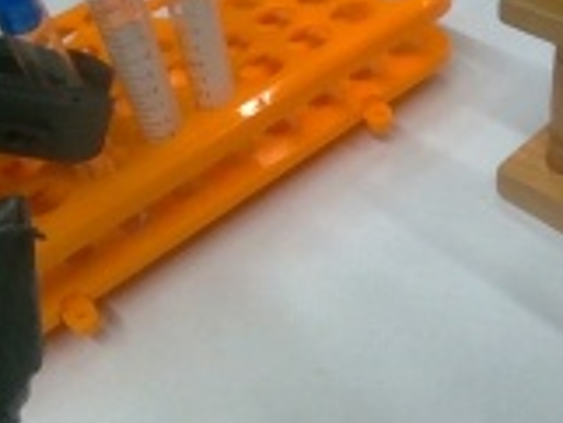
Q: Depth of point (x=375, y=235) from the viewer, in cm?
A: 28 centimeters
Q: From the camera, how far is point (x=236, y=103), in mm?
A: 268 millimeters
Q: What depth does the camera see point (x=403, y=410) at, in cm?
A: 23 centimeters
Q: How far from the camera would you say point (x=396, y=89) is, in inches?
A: 12 inches
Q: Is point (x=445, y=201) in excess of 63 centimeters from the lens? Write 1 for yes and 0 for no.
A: 0
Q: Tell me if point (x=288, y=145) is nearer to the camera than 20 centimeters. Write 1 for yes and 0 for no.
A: 0
